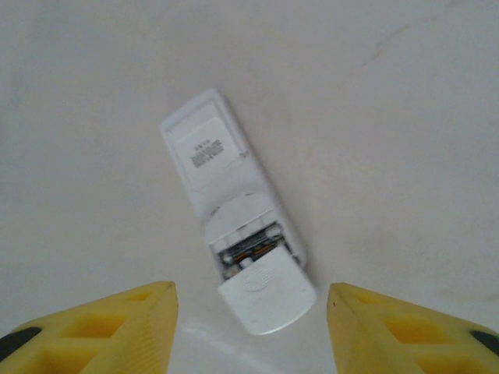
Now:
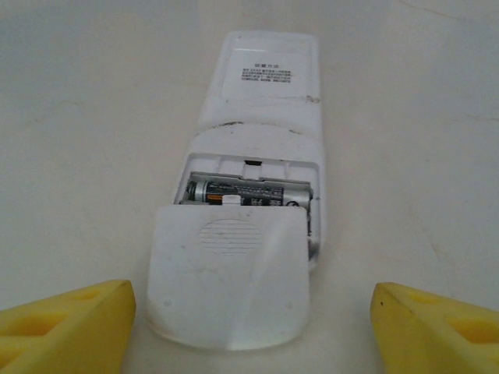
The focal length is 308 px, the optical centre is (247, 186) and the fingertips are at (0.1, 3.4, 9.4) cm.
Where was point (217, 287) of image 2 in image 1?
[268, 303]
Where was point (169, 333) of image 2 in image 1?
[262, 332]
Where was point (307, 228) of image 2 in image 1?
[288, 251]
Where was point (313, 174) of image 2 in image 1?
[274, 214]
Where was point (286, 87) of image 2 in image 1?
[224, 155]
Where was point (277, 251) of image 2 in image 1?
[282, 271]
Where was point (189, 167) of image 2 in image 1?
[214, 251]
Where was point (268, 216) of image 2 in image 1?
[270, 260]
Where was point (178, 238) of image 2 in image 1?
[237, 294]
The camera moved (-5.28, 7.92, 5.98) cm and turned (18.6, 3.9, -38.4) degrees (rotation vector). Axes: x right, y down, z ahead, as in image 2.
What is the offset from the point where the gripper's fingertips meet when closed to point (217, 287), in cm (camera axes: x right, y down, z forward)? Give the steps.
Match in image 1: (268, 303)
Lens distortion: small
Without the rotation = (268, 303) rotated by (-18.6, -3.9, 38.4) degrees = (120, 408)
Parallax in y = 408 - 287 = 121 px
Pixels from centre = 408 - 186 = 222 px
Depth = (focal length · move down - pixels from centre · move ahead) / parallax = (308 · 7.92 - 222 · 5.98) / 121 = (2439.36 - 1327.56) / 121 = 1111.8 / 121 = 9.2 cm
Right of the camera = (x - centre x) · depth / focal length = (217 - 247) · 9.2 / 308 = -0.9 cm
Down from the camera = (y - centre y) · depth / focal length = (287 - 186) · 9.2 / 308 = 3.0 cm
From the fingertips = (right, down, depth) - fingertips = (-0.9, 3.0, 9.2) - (0.1, 3.4, 9.4) = (-1.0, -0.4, -0.2) cm
Would the fingertips close on that exact spot? yes
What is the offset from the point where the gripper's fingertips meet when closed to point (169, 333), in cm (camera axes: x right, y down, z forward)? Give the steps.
Match in image 1: (262, 332)
Lens distortion: small
Without the rotation = (262, 332) rotated by (-18.6, -3.9, 38.4) degrees = (88, 439)
Parallax in y = 439 - 333 = 106 px
Pixels from centre = 439 - 186 = 253 px
Depth = (focal length · move down - pixels from centre · move ahead) / parallax = (308 · 7.92 - 253 · 5.98) / 106 = (2439.36 - 1512.94) / 106 = 926.42 / 106 = 8.7 cm
Right of the camera = (x - centre x) · depth / focal length = (169 - 247) · 8.7 / 308 = -2.2 cm
Down from the camera = (y - centre y) · depth / focal length = (333 - 186) · 8.7 / 308 = 4.2 cm
From the fingertips = (right, down, depth) - fingertips = (-2.2, 4.2, 8.7) - (0.1, 3.4, 9.4) = (-2.3, 0.8, -0.7) cm
Would the fingertips close on that exact spot? maybe
